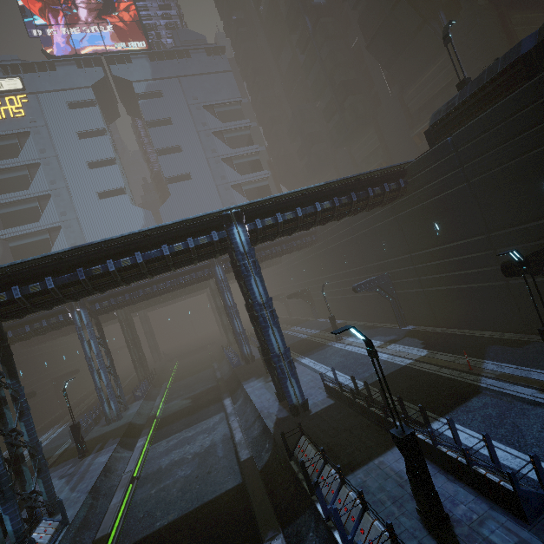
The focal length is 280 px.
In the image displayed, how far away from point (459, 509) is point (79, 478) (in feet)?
67.5

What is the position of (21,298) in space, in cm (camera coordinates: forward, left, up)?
(1269, 1147, -123)

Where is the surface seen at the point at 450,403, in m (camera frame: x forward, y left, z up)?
(11.96, -7.70, -5.64)

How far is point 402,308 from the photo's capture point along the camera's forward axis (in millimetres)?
24010

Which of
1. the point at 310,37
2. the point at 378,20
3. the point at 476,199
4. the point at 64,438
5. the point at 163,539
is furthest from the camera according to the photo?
the point at 310,37

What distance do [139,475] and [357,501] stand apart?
15.1 metres

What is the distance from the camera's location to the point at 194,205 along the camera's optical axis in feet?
182

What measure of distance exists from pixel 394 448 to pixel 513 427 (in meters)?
4.01

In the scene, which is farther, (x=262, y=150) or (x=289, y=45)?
(x=262, y=150)

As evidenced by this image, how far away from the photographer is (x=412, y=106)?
3333 cm

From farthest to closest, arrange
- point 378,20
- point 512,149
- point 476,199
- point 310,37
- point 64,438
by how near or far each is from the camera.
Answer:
point 310,37
point 378,20
point 64,438
point 476,199
point 512,149

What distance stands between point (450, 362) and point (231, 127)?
60.1 meters

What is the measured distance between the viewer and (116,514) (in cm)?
1305

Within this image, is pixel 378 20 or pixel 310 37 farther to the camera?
pixel 310 37

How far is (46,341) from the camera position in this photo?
38350 millimetres

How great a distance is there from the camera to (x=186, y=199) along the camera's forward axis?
5522cm

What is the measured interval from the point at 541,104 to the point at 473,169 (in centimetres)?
372

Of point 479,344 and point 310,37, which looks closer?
point 479,344

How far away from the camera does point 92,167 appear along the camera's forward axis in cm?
5183

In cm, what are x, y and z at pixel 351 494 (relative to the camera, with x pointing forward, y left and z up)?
(825, -238, -661)

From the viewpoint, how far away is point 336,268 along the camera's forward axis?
3270 cm

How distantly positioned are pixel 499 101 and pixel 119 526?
2723 centimetres

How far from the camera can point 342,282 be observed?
32.0 meters
